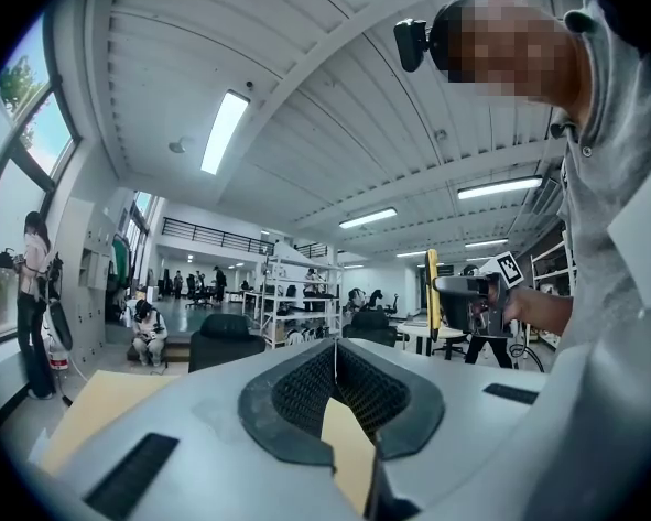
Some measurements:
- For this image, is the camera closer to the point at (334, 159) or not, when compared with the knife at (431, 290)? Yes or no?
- no
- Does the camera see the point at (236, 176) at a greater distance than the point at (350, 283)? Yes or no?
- no
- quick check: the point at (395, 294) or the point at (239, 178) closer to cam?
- the point at (239, 178)
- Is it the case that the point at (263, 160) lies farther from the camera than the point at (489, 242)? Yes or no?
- no
